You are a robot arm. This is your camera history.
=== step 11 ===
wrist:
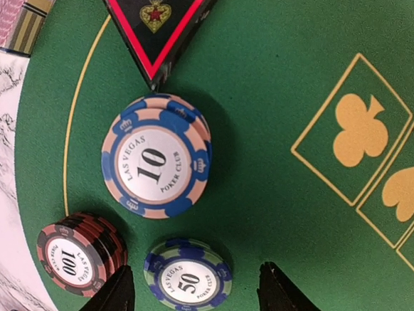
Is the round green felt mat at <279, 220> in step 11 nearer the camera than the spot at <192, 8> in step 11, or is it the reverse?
Of the round green felt mat at <279, 220> in step 11 and the spot at <192, 8> in step 11, nearest the camera position is the spot at <192, 8> in step 11.
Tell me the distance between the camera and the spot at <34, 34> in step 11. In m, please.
Judging by eye, the spot at <34, 34> in step 11 is 0.090 meters from the camera.
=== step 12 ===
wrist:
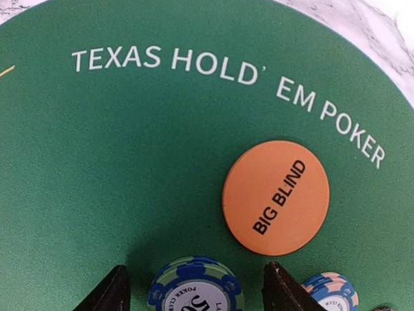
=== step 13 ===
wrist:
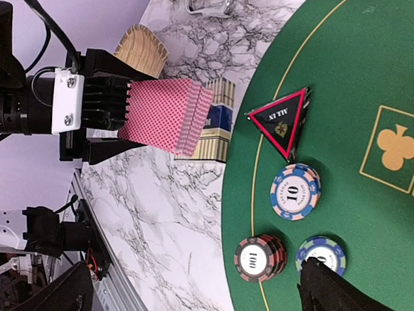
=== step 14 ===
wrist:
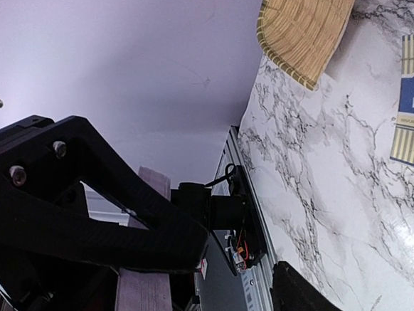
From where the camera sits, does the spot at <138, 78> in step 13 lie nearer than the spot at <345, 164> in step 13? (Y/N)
N.
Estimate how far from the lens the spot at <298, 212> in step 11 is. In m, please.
The z-distance from the camera to the spot at <298, 212> in step 11 is 0.101 meters.
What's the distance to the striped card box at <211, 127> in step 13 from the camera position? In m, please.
Measured from the camera, the striped card box at <211, 127> in step 13 is 0.249 meters away.
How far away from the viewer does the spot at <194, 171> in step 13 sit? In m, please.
Measured from the camera, the spot at <194, 171> in step 13 is 0.285 meters away.
